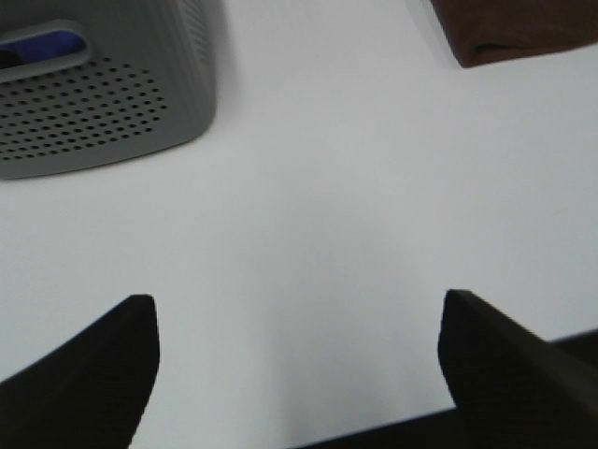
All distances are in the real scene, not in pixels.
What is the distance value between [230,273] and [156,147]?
144 millimetres

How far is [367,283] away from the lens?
36.2 centimetres

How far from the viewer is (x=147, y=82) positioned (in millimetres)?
359

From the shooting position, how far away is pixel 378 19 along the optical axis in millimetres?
511

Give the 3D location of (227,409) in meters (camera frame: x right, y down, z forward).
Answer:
(-0.049, 0.144, 0.325)

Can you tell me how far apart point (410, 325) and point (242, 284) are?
0.13 m

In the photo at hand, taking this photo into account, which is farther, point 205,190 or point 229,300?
point 205,190

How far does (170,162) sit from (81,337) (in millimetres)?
358

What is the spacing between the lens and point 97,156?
1.379ft

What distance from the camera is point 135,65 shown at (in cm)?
34.1

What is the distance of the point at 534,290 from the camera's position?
1.147 ft

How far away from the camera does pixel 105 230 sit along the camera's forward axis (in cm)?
40.6

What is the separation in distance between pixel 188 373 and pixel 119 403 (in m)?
0.26

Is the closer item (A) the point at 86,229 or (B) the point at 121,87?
(B) the point at 121,87

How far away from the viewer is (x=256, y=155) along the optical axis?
1.419 feet

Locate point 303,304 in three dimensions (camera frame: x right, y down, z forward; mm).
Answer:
(5, 78, 358)

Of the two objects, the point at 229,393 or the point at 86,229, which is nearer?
the point at 229,393

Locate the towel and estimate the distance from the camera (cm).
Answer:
[519, 33], 47.2 cm
